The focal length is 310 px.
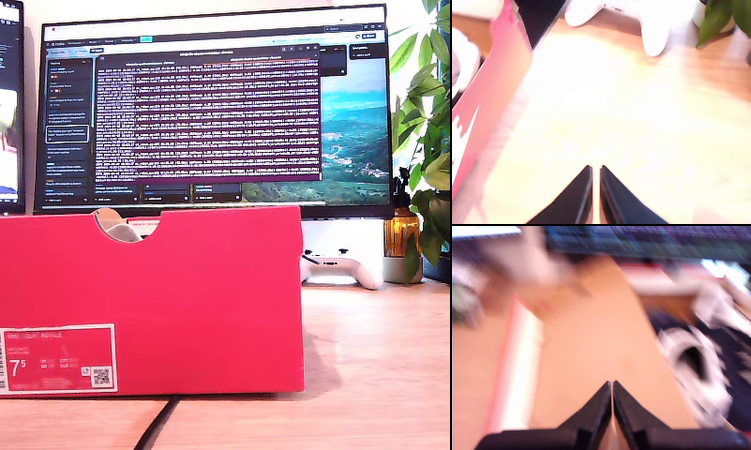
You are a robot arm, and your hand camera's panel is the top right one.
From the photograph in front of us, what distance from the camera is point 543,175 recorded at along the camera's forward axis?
340mm

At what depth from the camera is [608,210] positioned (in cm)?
10.0

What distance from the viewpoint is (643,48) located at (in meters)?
0.439

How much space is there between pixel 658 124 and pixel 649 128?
0.012 m

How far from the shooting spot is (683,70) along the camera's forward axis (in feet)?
1.355

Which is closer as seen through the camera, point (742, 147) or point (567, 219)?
point (567, 219)

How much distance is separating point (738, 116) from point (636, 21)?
20.6cm

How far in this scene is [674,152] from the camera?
13.71 inches

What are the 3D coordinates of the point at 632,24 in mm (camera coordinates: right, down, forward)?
(46, -132, 467)

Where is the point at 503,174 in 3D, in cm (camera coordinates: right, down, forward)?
(-11.0, 7.0, 34.3)

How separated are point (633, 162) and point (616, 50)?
17.2cm

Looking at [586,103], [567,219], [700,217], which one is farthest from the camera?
[586,103]

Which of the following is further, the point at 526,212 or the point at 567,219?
the point at 526,212

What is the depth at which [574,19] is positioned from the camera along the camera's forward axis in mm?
456

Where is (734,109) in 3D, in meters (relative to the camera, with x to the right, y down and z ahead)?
(0.158, -0.003, 0.375)

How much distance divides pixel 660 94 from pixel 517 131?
0.184 metres

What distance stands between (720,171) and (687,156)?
1.45 inches

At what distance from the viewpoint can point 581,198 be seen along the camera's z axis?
9.9cm

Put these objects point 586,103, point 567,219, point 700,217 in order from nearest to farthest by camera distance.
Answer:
point 567,219, point 700,217, point 586,103

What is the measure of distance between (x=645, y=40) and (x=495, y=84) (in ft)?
0.667

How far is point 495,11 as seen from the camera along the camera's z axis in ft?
1.163

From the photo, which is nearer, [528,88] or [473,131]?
[473,131]

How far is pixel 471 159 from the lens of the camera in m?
0.335
